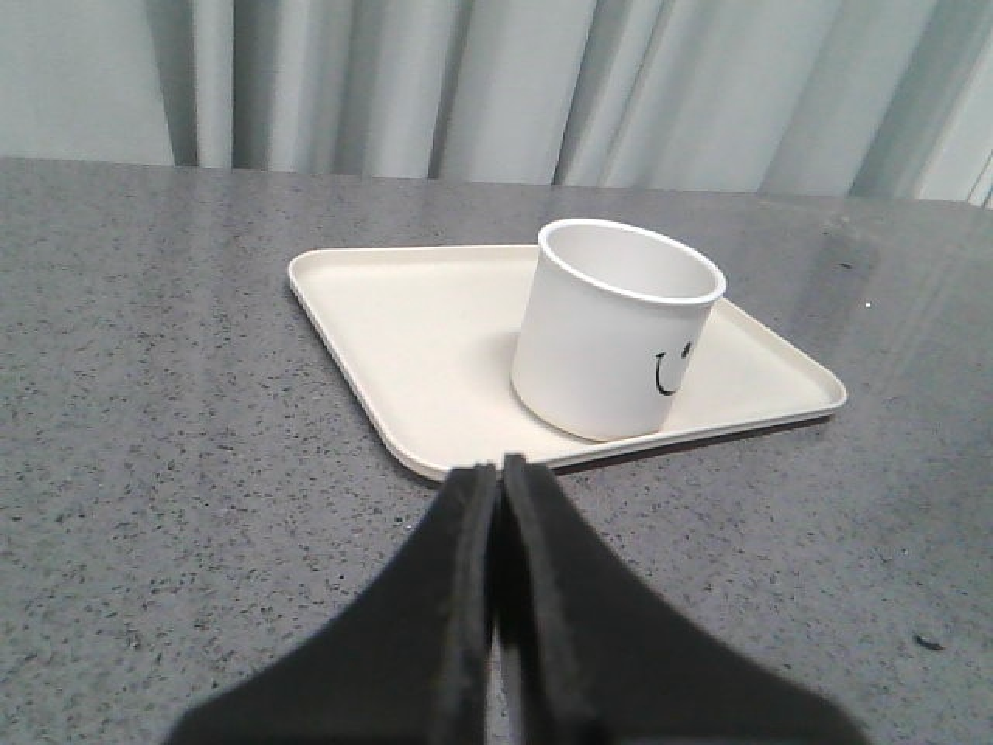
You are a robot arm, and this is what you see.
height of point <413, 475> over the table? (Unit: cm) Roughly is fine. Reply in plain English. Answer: Its height is 0 centimetres.
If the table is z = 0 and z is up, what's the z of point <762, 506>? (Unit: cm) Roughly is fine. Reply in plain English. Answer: Its height is 0 centimetres.
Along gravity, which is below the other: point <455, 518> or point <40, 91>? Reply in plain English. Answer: It's point <40, 91>.
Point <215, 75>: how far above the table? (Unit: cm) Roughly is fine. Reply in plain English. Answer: It's 7 centimetres up.
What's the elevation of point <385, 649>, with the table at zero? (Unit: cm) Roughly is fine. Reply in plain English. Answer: It's 16 centimetres up.
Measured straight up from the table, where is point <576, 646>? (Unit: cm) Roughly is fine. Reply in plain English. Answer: It's 16 centimetres up.
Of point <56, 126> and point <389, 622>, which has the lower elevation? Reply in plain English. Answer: Point <56, 126> is lower.
